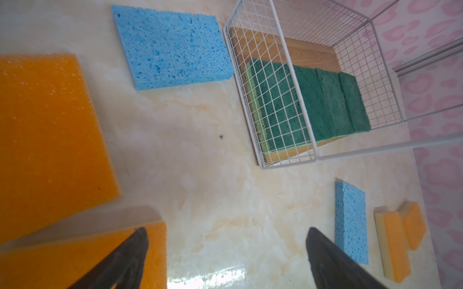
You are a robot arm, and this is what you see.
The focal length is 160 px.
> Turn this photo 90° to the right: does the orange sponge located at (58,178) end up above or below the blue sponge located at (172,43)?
above
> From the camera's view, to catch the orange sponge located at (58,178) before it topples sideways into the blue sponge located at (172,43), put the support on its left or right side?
right
